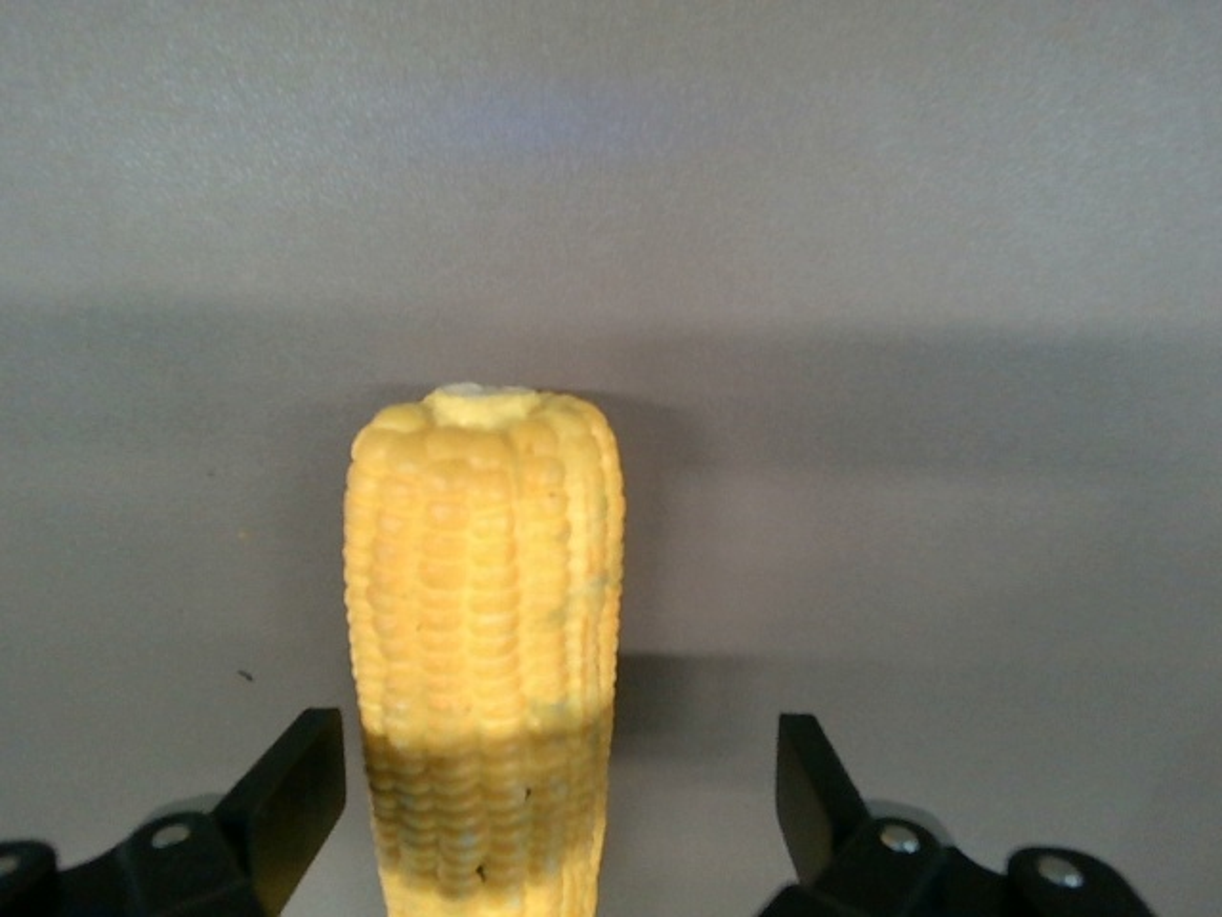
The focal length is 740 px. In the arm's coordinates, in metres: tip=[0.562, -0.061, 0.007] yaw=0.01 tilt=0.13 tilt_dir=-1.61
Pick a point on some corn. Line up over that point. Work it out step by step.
Corn: pixel (485, 491)
Going straight down, the gripper lands at: (567, 730)
Gap right in the image ~ -0.008 m
Gap up in the image ~ 0.066 m
Image right, in the arm's axes = (cos(yaw), sin(yaw)) = (cos(0.01), sin(0.01)) = (1.000, 0.010)
Image up, in the arm's axes = (-sin(yaw), cos(yaw)) = (-0.010, 1.000)
Move = gap right * image right + gap up * image up = -0.008 * (1.000, 0.010) + 0.066 * (-0.010, 1.000) = (-0.009, 0.066) m
New position = tip + move = (0.562, -0.061) + (-0.009, 0.066) = (0.553, 0.005) m
Distance to move = sqrt((-0.009)**2 + 0.066**2) = 0.067 m
Lined up already (within 0.02 m)? 0.067 >= 0.02, so no
